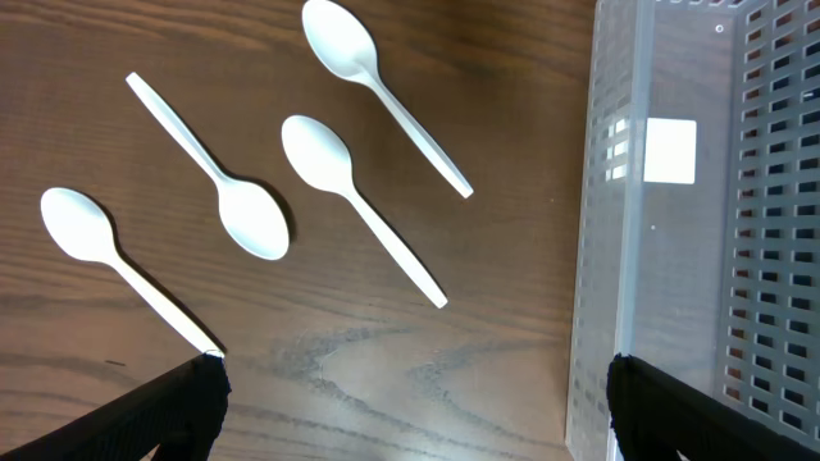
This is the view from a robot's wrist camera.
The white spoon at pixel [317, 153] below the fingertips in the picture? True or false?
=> false
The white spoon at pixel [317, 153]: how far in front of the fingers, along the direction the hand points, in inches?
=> 8
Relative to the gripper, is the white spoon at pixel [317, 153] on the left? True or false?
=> true
